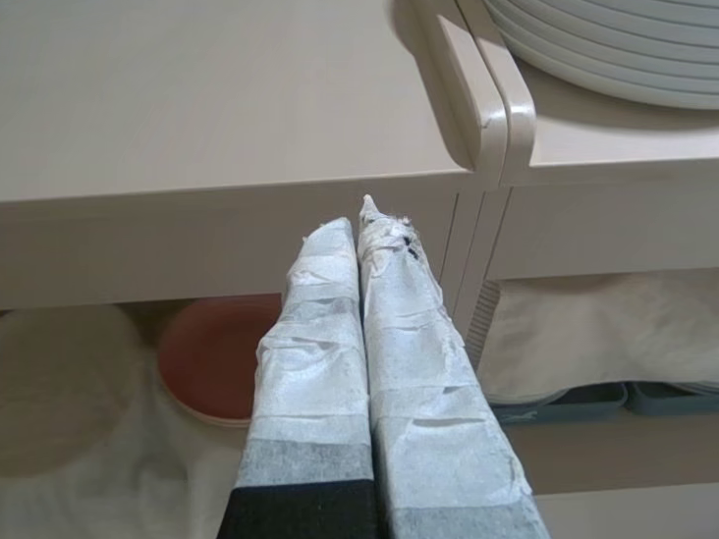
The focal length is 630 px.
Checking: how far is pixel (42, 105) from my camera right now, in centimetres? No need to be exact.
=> Around 35 centimetres.
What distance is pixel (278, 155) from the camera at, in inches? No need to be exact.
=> 13 inches from the camera.
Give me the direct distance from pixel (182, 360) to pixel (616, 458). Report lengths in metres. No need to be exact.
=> About 0.51 metres.
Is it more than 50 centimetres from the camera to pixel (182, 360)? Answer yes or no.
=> Yes
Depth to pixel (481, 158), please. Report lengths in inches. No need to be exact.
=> It's about 13 inches away.
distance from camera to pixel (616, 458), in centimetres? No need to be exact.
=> Roughly 75 centimetres from the viewpoint.
